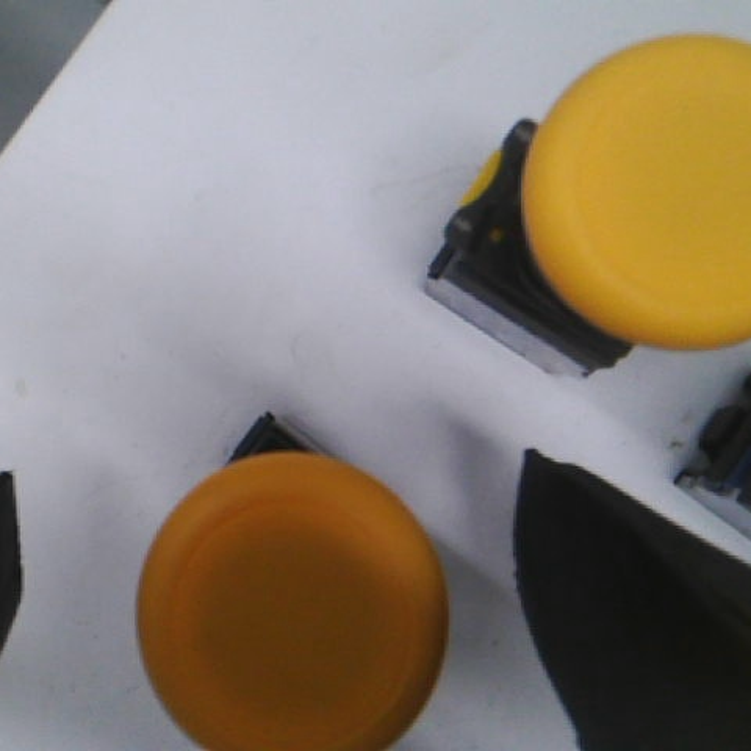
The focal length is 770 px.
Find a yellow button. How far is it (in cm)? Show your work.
Pixel: (643, 172)
Edges: (643, 44), (643, 343)
Size in pixels = 343 - 44 = 299 px
Physical size: about 3.7 cm
Distance = focal length * physical size / size in pixels = 770 * 3.7 / 299 = 9.5 cm
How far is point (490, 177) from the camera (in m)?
0.13
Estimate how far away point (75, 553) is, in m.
0.17
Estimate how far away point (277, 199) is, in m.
0.17
